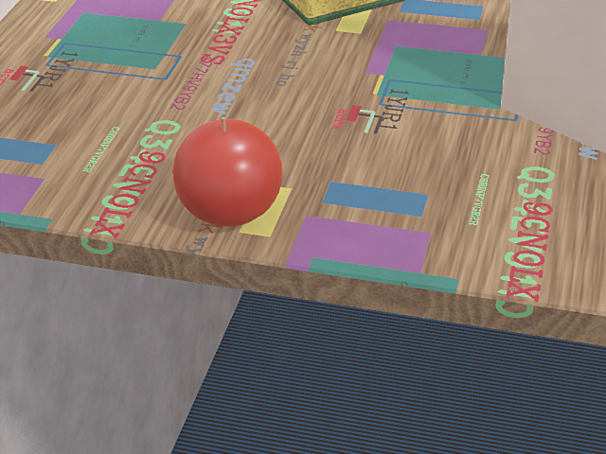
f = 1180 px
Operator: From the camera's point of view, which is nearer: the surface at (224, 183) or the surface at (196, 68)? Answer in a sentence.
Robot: Comparing how far the surface at (224, 183) and the surface at (196, 68) are from the camera, the nearer is the surface at (224, 183).
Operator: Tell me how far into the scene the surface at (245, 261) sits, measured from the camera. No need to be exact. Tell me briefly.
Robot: The surface at (245, 261) is at a depth of 808 mm.
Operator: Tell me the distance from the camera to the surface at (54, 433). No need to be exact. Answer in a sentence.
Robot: The surface at (54, 433) appears at a camera distance of 1336 mm.
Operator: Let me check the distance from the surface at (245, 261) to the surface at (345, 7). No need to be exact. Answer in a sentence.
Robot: The Euclidean distance from the surface at (245, 261) to the surface at (345, 7) measures 348 mm.
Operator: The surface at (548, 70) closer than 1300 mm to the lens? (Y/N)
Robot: Y.
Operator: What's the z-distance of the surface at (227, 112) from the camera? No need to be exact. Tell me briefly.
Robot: The surface at (227, 112) is at a depth of 952 mm.
